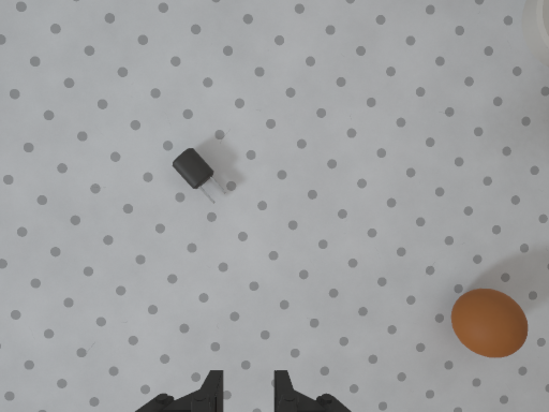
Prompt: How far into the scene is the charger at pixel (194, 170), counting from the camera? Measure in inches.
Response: 11.8 in.

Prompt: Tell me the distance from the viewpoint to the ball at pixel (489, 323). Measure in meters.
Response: 0.285 m.

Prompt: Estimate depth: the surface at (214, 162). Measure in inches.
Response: 12.5 in.

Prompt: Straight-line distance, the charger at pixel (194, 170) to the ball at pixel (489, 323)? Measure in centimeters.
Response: 26.7 cm.

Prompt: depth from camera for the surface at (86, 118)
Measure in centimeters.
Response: 31.0 cm.

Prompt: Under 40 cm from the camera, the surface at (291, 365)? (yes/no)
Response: Yes.

